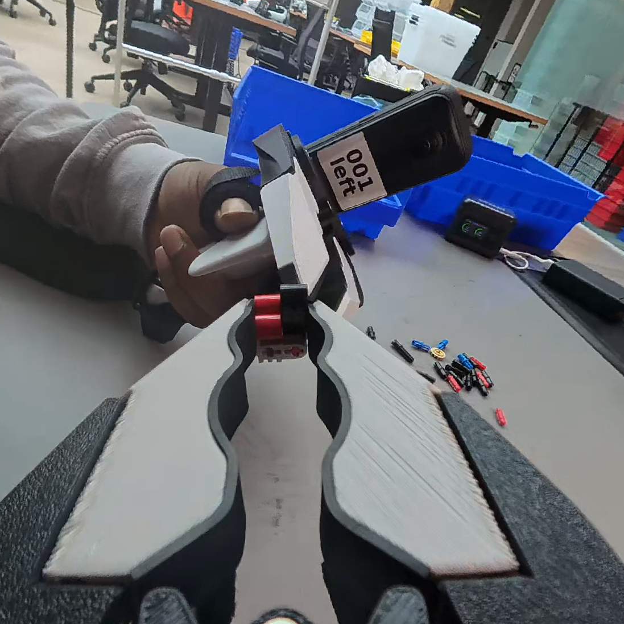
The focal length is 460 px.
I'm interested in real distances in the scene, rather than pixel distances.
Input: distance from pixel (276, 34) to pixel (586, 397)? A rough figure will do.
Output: 121 inches
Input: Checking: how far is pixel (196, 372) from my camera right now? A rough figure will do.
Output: 4 inches
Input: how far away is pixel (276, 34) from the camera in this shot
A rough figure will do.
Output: 115 inches
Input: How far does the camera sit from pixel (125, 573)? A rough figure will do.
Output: 2 inches
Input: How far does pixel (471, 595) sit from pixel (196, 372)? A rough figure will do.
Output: 3 inches
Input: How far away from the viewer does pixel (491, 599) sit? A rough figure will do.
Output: 2 inches
